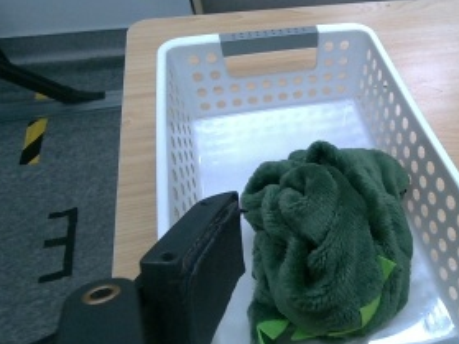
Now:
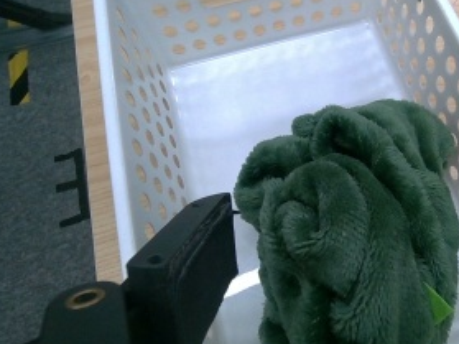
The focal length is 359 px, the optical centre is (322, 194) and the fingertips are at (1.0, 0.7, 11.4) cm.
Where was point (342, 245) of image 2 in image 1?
[319, 206]
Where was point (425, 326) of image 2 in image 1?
[375, 274]
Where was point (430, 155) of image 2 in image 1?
[389, 183]
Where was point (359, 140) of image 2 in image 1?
[336, 159]
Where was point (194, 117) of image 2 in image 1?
[211, 156]
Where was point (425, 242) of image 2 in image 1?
[379, 227]
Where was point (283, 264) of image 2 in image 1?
[277, 228]
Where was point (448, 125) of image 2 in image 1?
[405, 168]
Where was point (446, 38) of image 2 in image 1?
[401, 105]
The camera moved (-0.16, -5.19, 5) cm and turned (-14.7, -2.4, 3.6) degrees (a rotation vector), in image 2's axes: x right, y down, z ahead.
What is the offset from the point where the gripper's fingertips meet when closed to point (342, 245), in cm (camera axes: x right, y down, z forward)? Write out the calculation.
Match in image 1: (319, 206)
Lens distortion: small
Corrected for the turn = (319, 206) rotated by (14.7, 2.4, -3.6) degrees = (332, 112)
Parallax in y = 112 - 245 = -133 px
Pixels from centre = 112 - 194 = -82 px
Depth = (focal length * move down - pixels from centre * move ahead) / parallax = (359 * (-5.19) - (-82) * 5) / (-133) = (-1863.21 - (-410)) / (-133) = -1453.21 / (-133) = 10.9 cm
Right of the camera = (x - centre x) * depth / focal length = (342 - 322) * 10.9 / 359 = 0.6 cm
Down from the camera = (y - centre y) * depth / focal length = (245 - 194) * 10.9 / 359 = 1.5 cm
From the fingertips = (right, down, depth) - fingertips = (0.6, 1.5, 10.9) - (1.0, 0.7, 11.4) = (-0.4, 0.8, -0.5) cm
Would the fingertips close on that exact spot? yes
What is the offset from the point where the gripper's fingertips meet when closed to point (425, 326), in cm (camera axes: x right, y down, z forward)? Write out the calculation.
Match in image 1: (375, 274)
Lens distortion: small
Corrected for the turn = (375, 274) rotated by (14.7, 2.4, -3.6) degrees = (391, 177)
Parallax in y = 177 - 326 = -149 px
Pixels from centre = 177 - 194 = -17 px
Depth = (focal length * move down - pixels from centre * move ahead) / parallax = (359 * (-5.19) - (-17) * 5) / (-149) = (-1863.21 - (-85)) / (-149) = -1778.21 / (-149) = 11.9 cm
Right of the camera = (x - centre x) * depth / focal length = (425 - 322) * 11.9 / 359 = 3.4 cm
Down from the camera = (y - centre y) * depth / focal length = (326 - 194) * 11.9 / 359 = 4.4 cm
From the fingertips = (right, down, depth) - fingertips = (3.4, 4.4, 11.9) - (1.0, 0.7, 11.4) = (2.4, 3.7, 0.5) cm
Would the fingertips close on that exact spot? no
